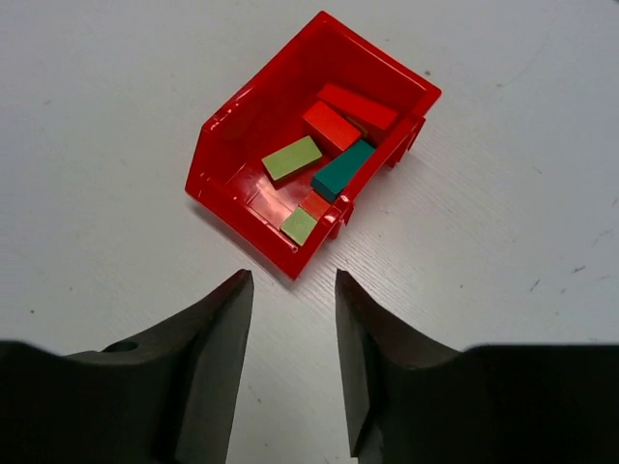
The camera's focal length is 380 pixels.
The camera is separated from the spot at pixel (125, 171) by 34.6 cm.
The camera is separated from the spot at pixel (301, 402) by 29.8 cm.
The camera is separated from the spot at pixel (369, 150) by 33.5 cm.
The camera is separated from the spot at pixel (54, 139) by 35.2 cm.
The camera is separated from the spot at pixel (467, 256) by 33.2 cm.
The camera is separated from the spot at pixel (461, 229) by 33.8 cm.
